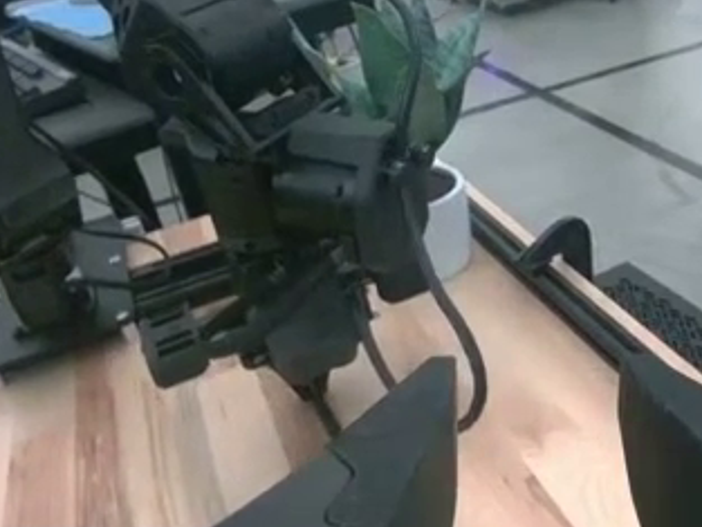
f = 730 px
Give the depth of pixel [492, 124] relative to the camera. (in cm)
304.8 cm
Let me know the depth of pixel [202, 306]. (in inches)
26.5 in
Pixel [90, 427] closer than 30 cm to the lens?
nope
